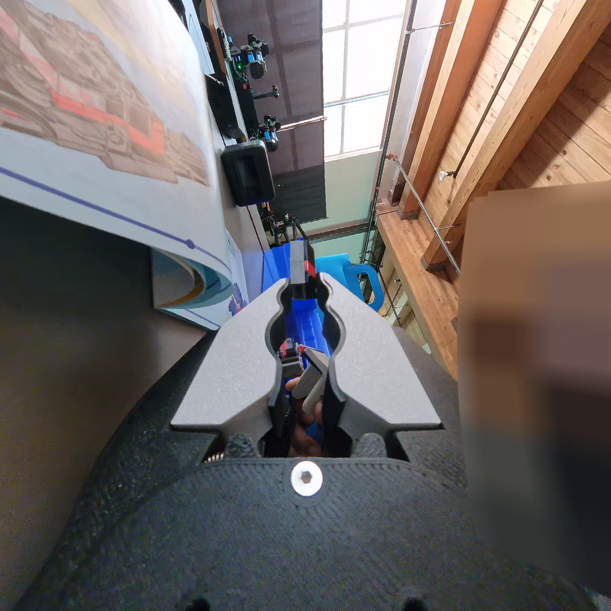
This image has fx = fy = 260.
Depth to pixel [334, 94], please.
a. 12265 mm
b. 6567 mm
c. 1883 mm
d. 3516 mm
d
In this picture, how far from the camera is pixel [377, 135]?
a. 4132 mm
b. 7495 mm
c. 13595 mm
a
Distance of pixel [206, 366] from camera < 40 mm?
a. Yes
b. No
b
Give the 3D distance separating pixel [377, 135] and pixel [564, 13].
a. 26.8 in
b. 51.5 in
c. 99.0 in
c
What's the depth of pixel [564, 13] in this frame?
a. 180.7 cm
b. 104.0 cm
a
